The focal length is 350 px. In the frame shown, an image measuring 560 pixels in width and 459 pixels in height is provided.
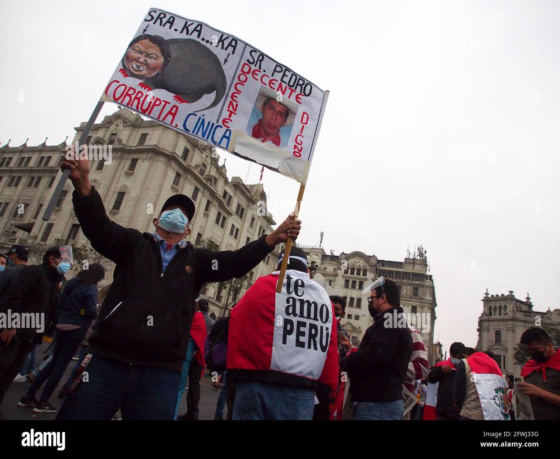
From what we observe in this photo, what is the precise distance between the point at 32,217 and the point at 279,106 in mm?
49140

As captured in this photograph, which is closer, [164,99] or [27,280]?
[164,99]

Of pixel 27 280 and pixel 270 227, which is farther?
pixel 270 227

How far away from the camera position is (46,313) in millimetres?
5172

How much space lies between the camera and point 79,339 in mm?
5488

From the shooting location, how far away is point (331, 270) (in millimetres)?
59438

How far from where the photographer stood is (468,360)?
5.04 metres

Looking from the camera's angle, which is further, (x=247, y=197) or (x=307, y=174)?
(x=247, y=197)

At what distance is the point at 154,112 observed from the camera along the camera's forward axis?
3.31 metres

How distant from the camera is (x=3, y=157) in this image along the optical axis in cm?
5338

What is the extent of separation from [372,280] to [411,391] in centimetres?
5220

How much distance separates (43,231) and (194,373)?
37.5 metres

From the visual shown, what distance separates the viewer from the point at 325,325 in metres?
3.14

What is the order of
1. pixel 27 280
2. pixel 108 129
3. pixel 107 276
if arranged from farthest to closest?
pixel 108 129 > pixel 107 276 > pixel 27 280

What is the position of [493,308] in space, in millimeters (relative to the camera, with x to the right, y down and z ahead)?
(39082, 14542, 64438)

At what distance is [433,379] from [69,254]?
5.82 meters

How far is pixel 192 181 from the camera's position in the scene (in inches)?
1487

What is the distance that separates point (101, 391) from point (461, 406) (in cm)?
470

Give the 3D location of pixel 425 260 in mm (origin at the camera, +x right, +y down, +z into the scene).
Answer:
(24807, 5350, 59750)

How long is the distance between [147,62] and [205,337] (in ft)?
14.0

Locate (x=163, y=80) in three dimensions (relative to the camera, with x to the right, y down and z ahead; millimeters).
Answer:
(-1145, -1455, 3438)

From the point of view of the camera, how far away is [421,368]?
4.43 meters

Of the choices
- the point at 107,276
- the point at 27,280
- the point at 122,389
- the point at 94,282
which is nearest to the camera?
the point at 122,389
